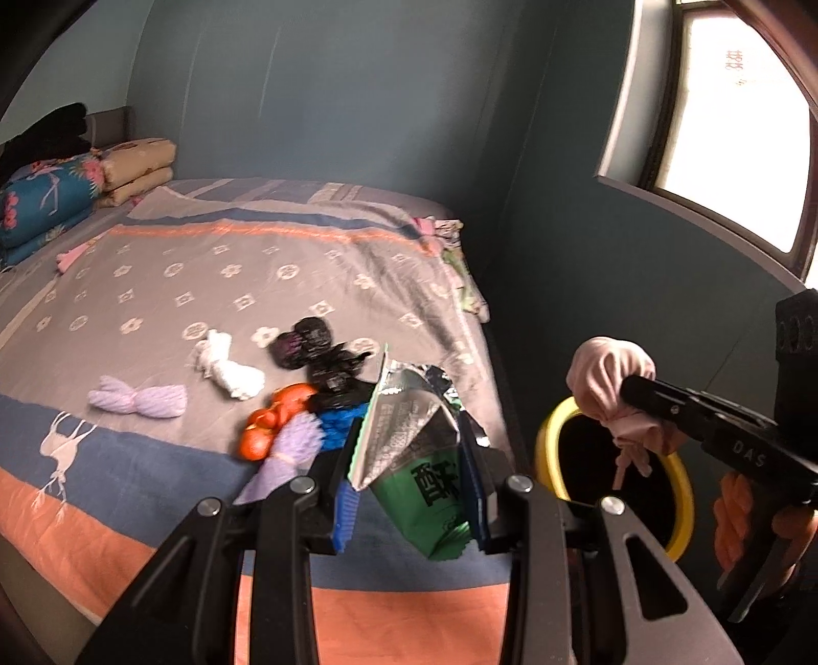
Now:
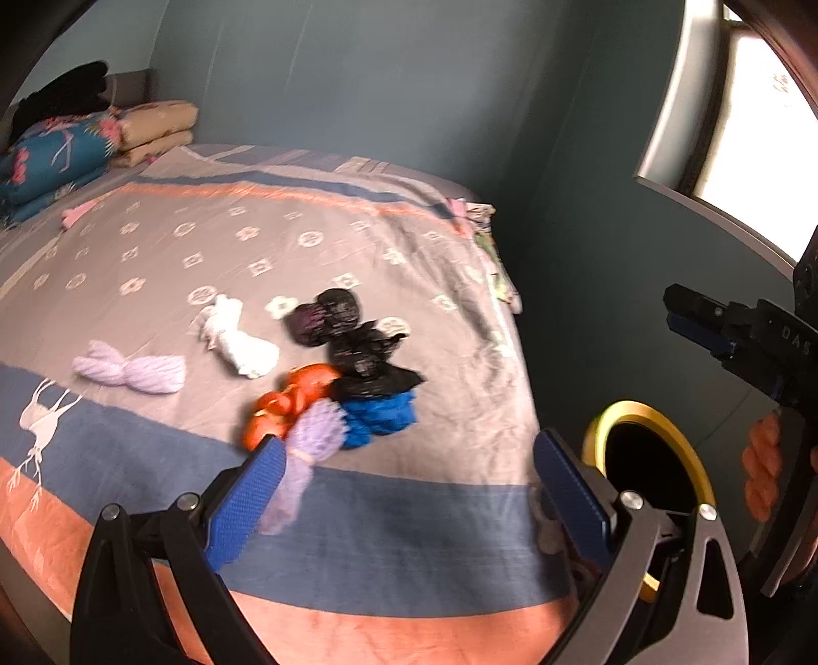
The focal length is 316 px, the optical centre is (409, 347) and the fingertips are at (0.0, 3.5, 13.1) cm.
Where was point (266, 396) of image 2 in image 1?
[255, 413]
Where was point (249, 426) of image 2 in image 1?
[242, 439]
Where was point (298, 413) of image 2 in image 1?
[282, 424]
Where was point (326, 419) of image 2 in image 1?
[305, 428]
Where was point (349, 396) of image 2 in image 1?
[324, 408]
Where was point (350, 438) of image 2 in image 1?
[326, 443]
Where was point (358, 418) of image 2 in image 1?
[332, 426]
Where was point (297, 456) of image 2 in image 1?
[282, 459]
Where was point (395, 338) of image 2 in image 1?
[362, 357]
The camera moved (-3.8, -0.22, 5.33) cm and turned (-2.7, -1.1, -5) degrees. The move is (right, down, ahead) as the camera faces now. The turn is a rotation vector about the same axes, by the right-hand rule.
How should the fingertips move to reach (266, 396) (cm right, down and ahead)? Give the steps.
Same point in image 1: (255, 413)
Lens distortion: too large to triangulate
Depth ≈ 26.4 cm
Right of the camera ≈ -13.0 cm
Down from the camera ≈ 4.4 cm
From the fingertips = (right, down, depth) - fingertips = (-13.0, 4.4, 26.4) - (0.0, 3.5, 13.1) = (-13.0, 0.9, 13.3) cm
Between the fingers? no
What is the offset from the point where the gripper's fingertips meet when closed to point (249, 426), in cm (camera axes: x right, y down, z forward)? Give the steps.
Same point in image 1: (242, 439)
Lens distortion: too large to triangulate
Depth ≈ 23.9 cm
Right of the camera ≈ -13.7 cm
Down from the camera ≈ 6.8 cm
From the fingertips = (right, down, depth) - fingertips = (-13.7, 6.8, 23.9) - (0.0, 3.5, 13.1) = (-13.7, 3.3, 10.8) cm
Between the fingers? no
